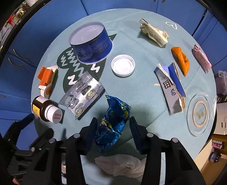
Quick one: is the crumpled blue foil wrapper at x=113, y=122 under 7.1 centimetres wide?
=> Yes.
how far away is the blue round tin at x=90, y=42 from the camera in this shot
[centimeters]
=> About 11.6 centimetres.
Report the depth value at the crumpled blue foil wrapper at x=113, y=122. [centimeters]
=> About 11.2 centimetres.
